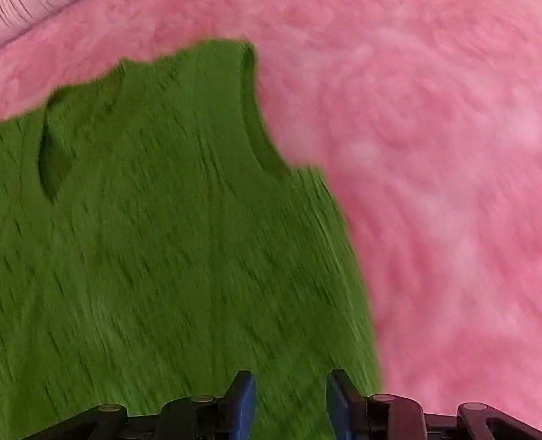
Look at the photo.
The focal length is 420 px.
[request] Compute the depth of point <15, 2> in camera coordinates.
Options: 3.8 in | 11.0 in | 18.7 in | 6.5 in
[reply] 18.7 in
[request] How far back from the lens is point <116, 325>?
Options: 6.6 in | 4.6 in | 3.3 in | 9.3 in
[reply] 9.3 in
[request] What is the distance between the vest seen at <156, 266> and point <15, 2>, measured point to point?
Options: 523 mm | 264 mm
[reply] 523 mm
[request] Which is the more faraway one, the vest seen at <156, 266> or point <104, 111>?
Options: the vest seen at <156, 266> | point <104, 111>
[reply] point <104, 111>
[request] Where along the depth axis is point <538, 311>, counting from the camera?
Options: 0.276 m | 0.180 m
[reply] 0.180 m
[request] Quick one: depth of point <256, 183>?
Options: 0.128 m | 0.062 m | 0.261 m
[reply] 0.261 m
